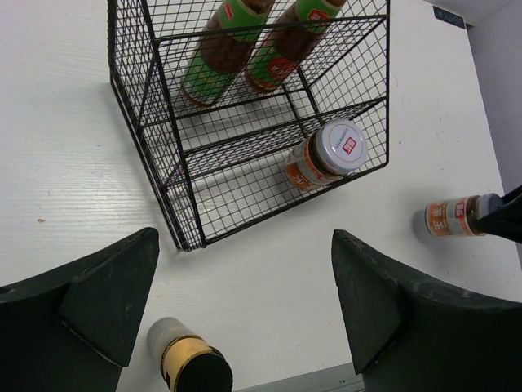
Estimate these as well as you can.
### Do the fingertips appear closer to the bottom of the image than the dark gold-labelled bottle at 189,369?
No

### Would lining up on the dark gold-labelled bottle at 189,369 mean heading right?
No

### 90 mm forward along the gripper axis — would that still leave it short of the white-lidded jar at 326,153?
Yes

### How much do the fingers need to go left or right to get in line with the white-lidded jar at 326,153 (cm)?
8.1 to the right

